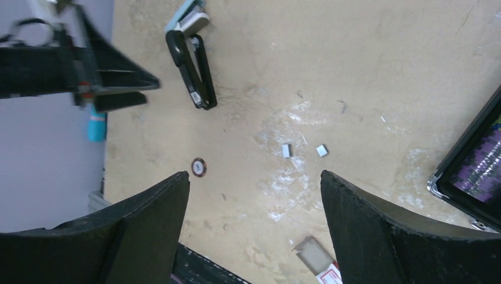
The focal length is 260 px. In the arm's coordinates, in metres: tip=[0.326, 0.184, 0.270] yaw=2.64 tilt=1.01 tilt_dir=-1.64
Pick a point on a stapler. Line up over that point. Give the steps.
Stapler: at (190, 20)
Going straight down, the gripper lands at: (353, 173)
Error right in the picture ≈ -0.271 m
Error up in the picture ≈ 0.279 m
Picture right, in the arm's axes = (cos(yaw), sin(yaw)) = (cos(2.64), sin(2.64)) = (-0.877, 0.481)
Picture up, in the arm's axes = (-sin(yaw), cos(yaw)) = (-0.481, -0.877)
Move = error right × picture right + error up × picture up = -0.271 × (-0.877, 0.481) + 0.279 × (-0.481, -0.877) = (0.103, -0.375) m
New position = tip + move = (0.326, 0.184) + (0.103, -0.375) = (0.429, -0.191) m
Length of the move = √(0.103² + (-0.375)²) = 0.389 m
Lined up before the move (within 0.02 m)? 0.389 ≥ 0.02, so no
